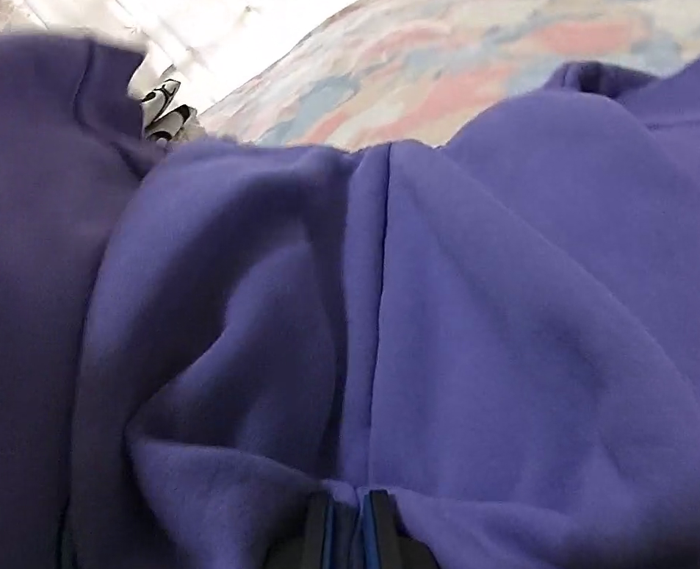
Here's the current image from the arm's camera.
Input: Order pixel column 402, row 306 and pixel column 114, row 563 by distance to the camera: which is closest?
Output: pixel column 114, row 563
Input: please estimate depth for pixel column 84, row 332
Output: ~4.2 in
Input: Pick the farther one: pixel column 471, row 401 or pixel column 684, row 411.
Output: pixel column 471, row 401
